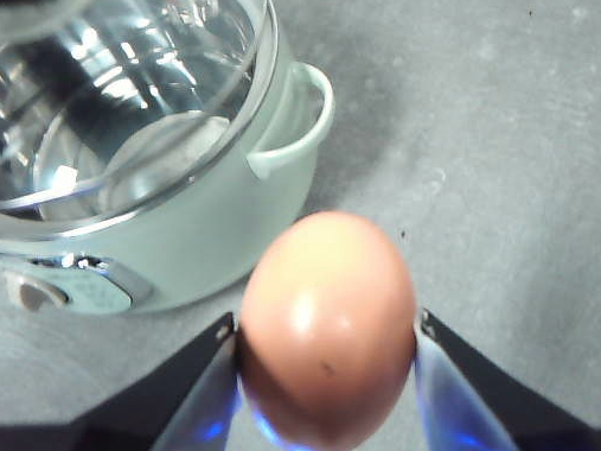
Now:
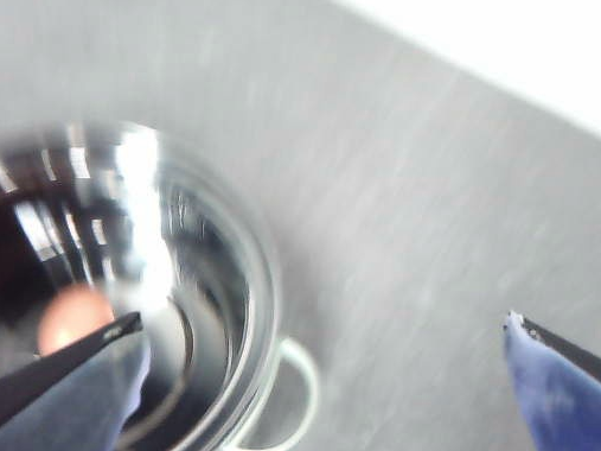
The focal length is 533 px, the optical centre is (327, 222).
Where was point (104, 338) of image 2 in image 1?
on the gripper
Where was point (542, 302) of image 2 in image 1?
out of view
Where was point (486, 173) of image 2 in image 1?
out of view
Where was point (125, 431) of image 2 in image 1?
on the gripper
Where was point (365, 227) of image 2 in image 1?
[406, 8]
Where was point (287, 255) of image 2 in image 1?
[327, 55]
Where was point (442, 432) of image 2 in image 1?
[517, 171]
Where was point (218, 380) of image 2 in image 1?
hidden
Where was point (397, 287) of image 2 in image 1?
[449, 53]
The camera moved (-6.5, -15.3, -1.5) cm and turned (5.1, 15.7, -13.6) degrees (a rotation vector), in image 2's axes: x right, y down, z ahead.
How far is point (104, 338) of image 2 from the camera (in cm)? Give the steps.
Same point in image 1: it moves with the camera, so can't triangulate
Estimated depth ~ 10.2 cm
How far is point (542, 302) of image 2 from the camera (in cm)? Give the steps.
Same point in image 1: out of view, so can't triangulate
Estimated depth ~ 52.9 cm
